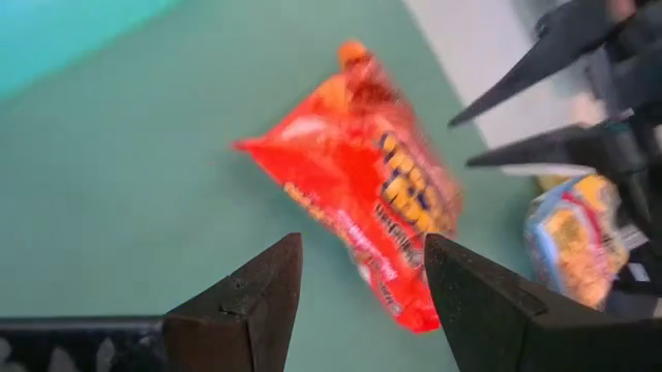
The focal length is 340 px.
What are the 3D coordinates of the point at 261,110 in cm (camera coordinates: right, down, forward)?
(-4.0, -4.4, 18.6)

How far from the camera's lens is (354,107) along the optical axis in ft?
0.580

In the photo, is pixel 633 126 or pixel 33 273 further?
pixel 633 126

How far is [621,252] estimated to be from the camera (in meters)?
0.333

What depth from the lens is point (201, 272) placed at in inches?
6.21

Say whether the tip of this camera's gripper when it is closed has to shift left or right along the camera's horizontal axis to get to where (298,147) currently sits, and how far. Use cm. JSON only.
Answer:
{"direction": "left", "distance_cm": 2.7}

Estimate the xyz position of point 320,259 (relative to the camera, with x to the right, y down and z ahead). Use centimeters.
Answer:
(-0.8, 4.1, 19.5)

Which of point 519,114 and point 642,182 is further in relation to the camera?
point 519,114

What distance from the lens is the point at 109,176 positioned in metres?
0.142

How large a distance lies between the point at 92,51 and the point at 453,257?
0.167 m

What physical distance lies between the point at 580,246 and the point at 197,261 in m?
0.307

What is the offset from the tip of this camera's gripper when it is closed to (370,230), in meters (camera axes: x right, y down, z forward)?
(0.008, 0.001, 0.054)

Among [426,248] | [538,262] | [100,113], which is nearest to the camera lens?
[426,248]

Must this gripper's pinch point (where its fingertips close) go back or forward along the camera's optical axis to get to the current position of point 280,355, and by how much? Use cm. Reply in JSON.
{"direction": "back", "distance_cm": 2.8}

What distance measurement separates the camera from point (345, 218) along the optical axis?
16.0 cm

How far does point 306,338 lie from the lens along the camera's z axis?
7.24 inches

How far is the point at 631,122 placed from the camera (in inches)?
6.64

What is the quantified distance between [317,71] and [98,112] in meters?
0.120

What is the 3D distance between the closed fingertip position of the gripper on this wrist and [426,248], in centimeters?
2.0

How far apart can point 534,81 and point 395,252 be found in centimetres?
12.0

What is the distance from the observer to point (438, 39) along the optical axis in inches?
11.15

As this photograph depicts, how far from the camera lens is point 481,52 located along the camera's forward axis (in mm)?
316

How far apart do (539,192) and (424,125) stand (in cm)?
16.0

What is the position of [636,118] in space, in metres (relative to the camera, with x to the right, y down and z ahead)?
(0.153, -0.036, 0.167)

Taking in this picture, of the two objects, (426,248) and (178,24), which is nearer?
(426,248)

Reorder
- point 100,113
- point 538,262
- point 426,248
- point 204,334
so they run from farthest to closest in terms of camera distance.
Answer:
1. point 538,262
2. point 100,113
3. point 426,248
4. point 204,334

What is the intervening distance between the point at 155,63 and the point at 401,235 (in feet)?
0.478
